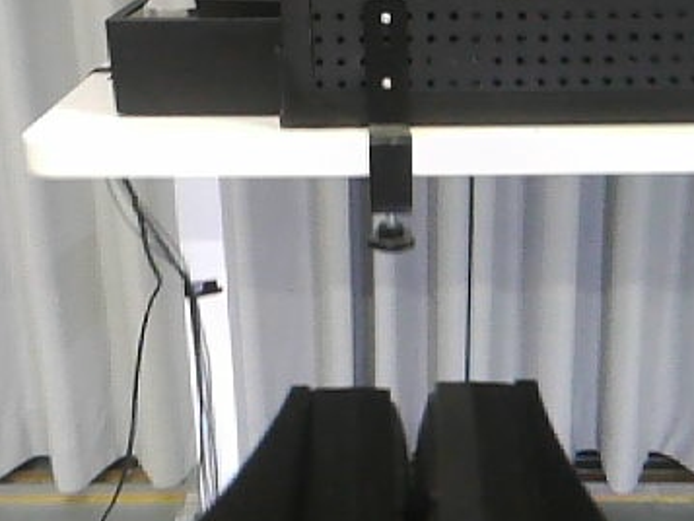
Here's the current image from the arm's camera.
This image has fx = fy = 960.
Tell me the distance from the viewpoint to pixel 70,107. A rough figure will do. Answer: 29in
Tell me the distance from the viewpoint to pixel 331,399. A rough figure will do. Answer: 4in
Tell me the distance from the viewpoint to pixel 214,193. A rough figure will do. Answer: 38in
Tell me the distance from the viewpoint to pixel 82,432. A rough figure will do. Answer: 64in
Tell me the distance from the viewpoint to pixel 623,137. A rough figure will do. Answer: 26in
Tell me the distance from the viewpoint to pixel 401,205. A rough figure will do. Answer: 27in
